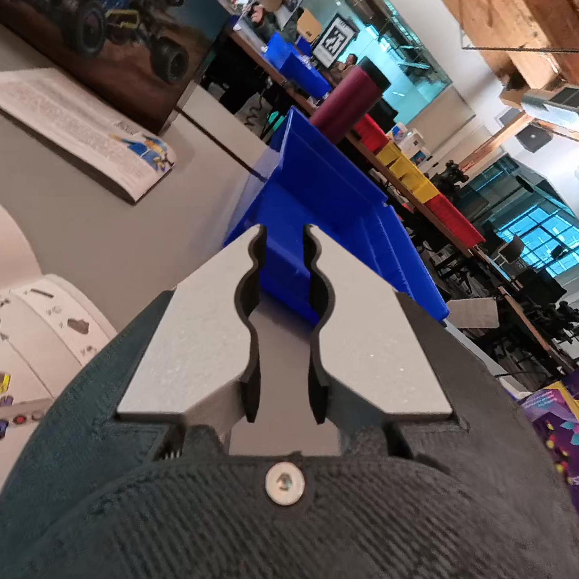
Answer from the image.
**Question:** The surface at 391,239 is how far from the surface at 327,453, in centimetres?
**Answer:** About 29.5 centimetres.

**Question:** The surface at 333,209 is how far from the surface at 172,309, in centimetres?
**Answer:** About 47.1 centimetres.

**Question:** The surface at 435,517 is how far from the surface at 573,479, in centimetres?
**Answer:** About 33.8 centimetres.

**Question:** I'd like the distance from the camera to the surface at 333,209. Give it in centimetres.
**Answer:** About 52.5 centimetres.

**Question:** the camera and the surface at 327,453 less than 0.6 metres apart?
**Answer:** Yep.

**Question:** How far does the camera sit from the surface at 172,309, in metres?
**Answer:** About 0.088 metres.

